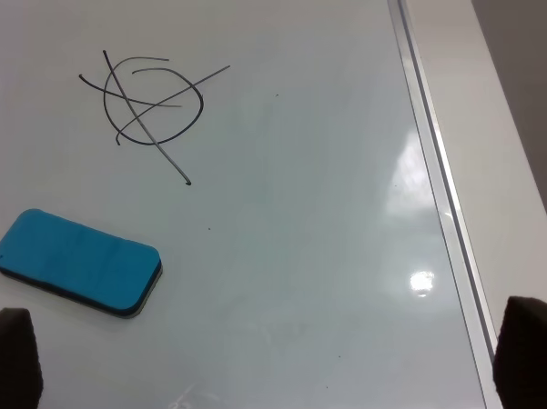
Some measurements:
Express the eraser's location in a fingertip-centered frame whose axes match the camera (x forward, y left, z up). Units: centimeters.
(25.9, 12.5, 0.3)
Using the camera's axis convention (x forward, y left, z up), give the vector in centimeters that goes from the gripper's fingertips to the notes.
(36.2, 9.4, 12.6)
